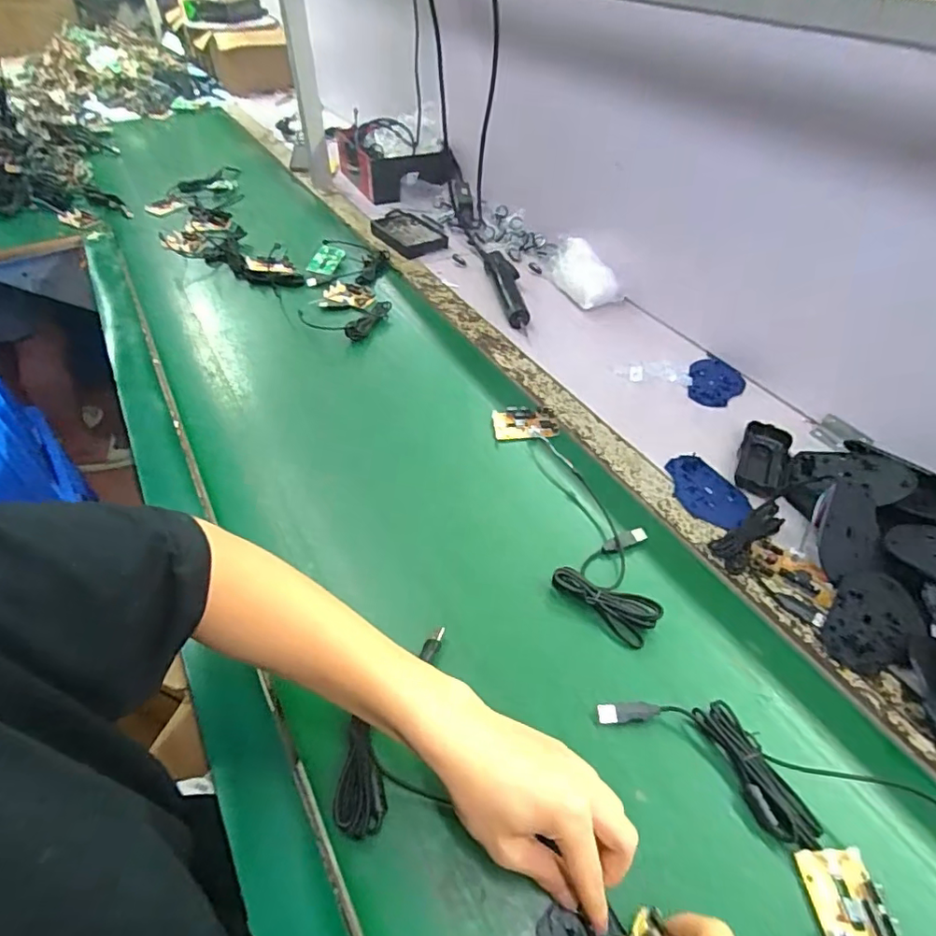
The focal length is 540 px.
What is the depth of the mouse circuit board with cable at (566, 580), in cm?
57.0
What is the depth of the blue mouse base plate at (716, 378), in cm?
75.3
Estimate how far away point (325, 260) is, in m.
0.939
